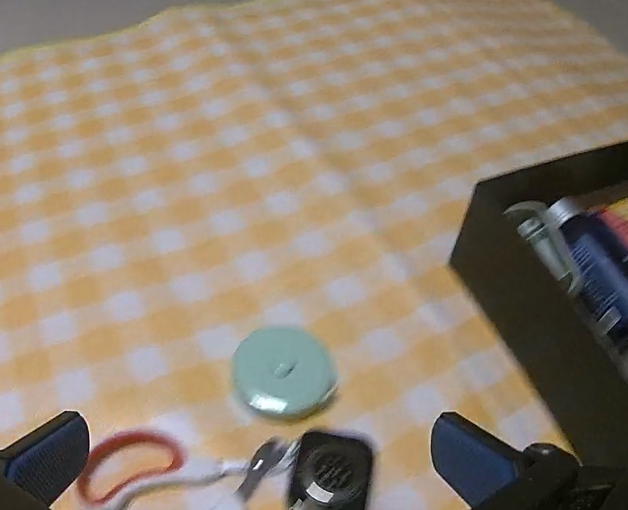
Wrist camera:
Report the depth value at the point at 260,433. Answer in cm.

Its depth is about 23.7 cm.

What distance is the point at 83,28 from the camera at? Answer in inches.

Roughly 19.3 in from the viewpoint.

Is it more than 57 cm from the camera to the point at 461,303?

No.

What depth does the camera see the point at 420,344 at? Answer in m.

I'd say 0.281 m.

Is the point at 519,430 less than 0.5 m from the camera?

Yes.

